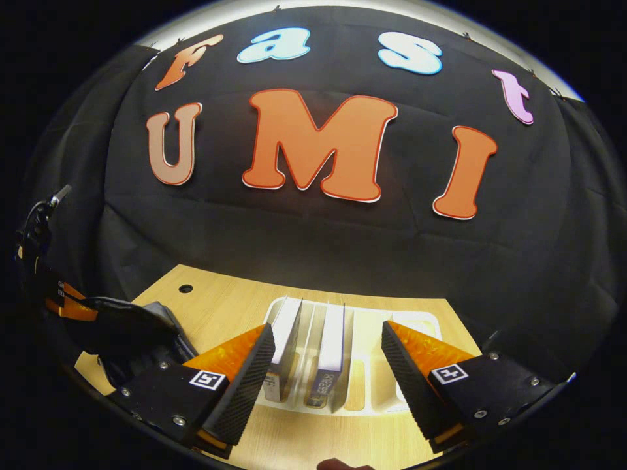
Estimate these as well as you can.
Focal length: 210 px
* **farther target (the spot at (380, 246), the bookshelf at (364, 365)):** spot at (380, 246)
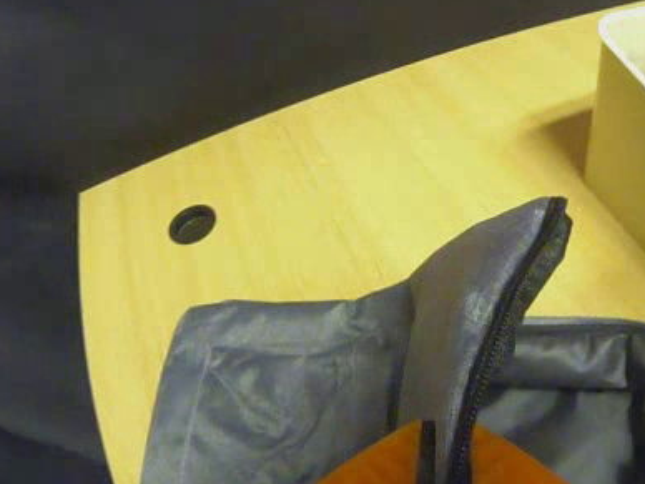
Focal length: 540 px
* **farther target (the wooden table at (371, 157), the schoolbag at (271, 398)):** wooden table
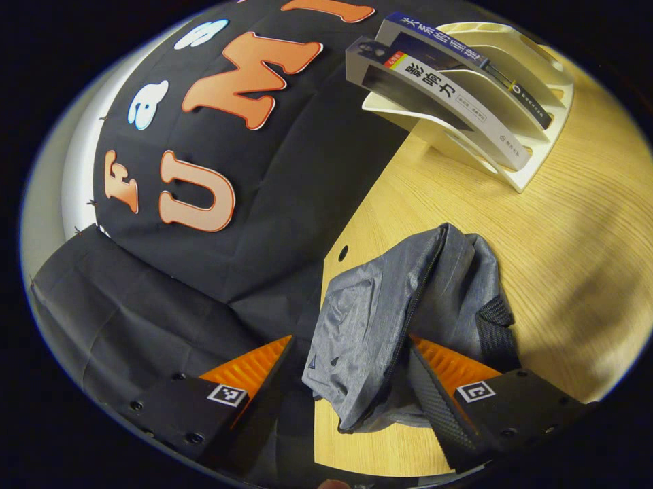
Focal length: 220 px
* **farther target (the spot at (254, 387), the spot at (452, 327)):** spot at (452, 327)
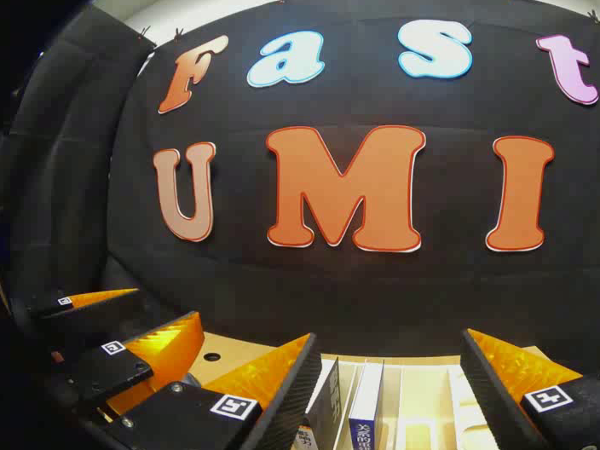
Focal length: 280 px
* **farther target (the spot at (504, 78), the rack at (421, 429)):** spot at (504, 78)
